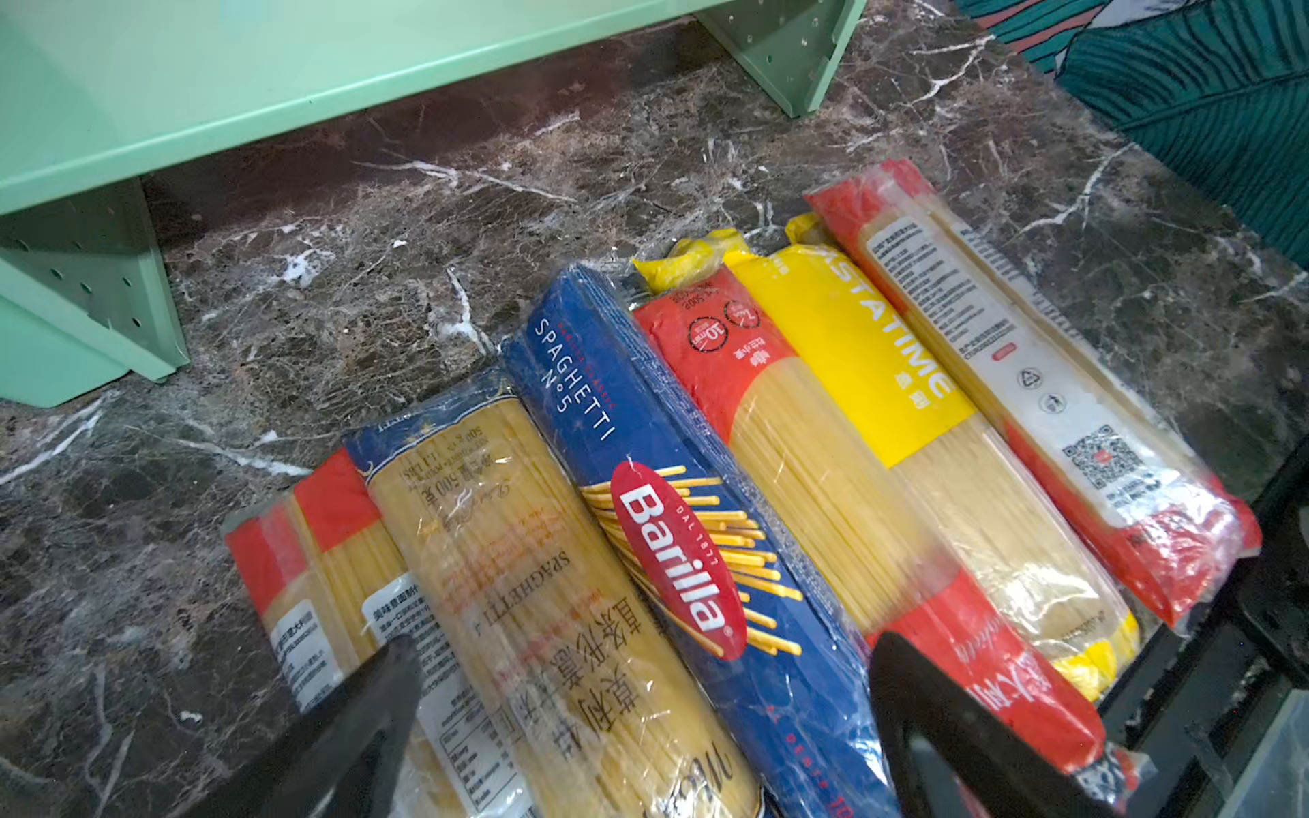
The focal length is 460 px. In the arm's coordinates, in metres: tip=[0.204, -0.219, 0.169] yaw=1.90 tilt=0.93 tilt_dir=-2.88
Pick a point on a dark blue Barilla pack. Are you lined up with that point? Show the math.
Dark blue Barilla pack: at (637, 454)
Where the gripper would land, going straight down: (613, 652)
Gap right in the image ≈ 0.008 m
Gap up in the image ≈ 0.071 m
Image right, in the arm's axes = (cos(yaw), sin(yaw)) = (cos(1.90), sin(1.90)) = (-0.323, 0.946)
Image up, in the arm's axes = (-sin(yaw), cos(yaw)) = (-0.946, -0.323)
Move = gap right × image right + gap up × image up = 0.008 × (-0.323, 0.946) + 0.071 × (-0.946, -0.323) = (-0.070, -0.015) m
Target = tip + move = (0.204, -0.219) + (-0.070, -0.015) = (0.134, -0.234) m
Distance to move = √((-0.070)² + (-0.015)²) = 0.072 m
Lined up (within 0.02 m)? 0.072 ≥ 0.02, so no
